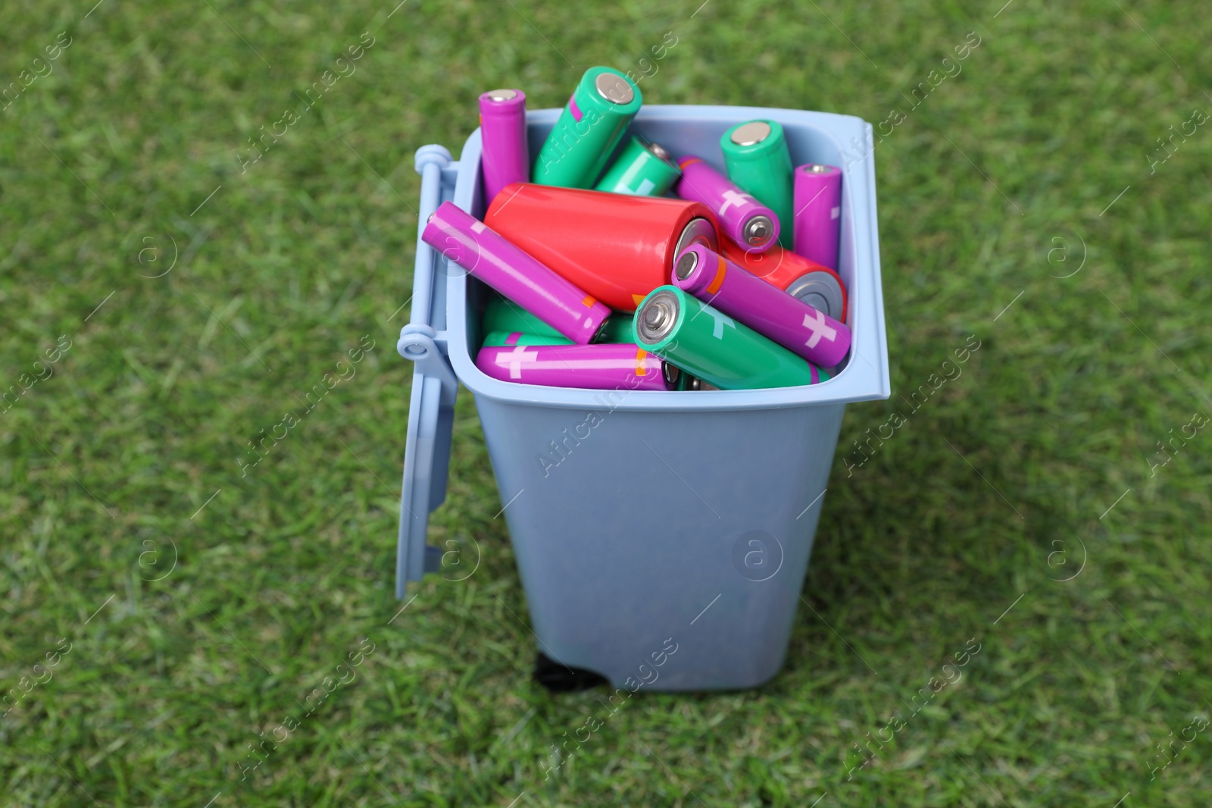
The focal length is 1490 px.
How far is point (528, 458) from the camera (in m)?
0.36
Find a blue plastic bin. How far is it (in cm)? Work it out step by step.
Position in the image: (644, 456)
Edges: (624, 684), (678, 107)
Size in pixels = sqrt((678 - 624)**2 + (684 - 107)**2) = 580 px
True size ~ 14.7 cm
Depth = focal length * true size / size in pixels = 1490 * 14.7 / 580 = 37.8 cm
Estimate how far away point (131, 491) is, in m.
0.51
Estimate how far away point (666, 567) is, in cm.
39.4
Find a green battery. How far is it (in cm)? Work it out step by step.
Position in the image: (715, 345)
Edges: (635, 311), (824, 379)
Size in pixels = sqrt((824 - 635)**2 + (379 - 311)**2) = 201 px
True size ~ 4.5 cm
Depth = focal length * true size / size in pixels = 1490 * 4.5 / 201 = 33.4 cm
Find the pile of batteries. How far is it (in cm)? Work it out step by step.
Position in the image: (648, 252)
Edges: (440, 209), (844, 296)
Size in pixels = sqrt((844 - 440)**2 + (296 - 209)**2) = 413 px
True size ~ 10.0 cm
Depth = focal length * true size / size in pixels = 1490 * 10.0 / 413 = 36.1 cm
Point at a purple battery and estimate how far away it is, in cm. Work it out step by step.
Position in the image: (575, 367)
Edges: (476, 359), (664, 374)
Size in pixels = sqrt((664 - 476)**2 + (374 - 359)**2) = 189 px
True size ~ 4.4 cm
Depth = focal length * true size / size in pixels = 1490 * 4.4 / 189 = 34.7 cm
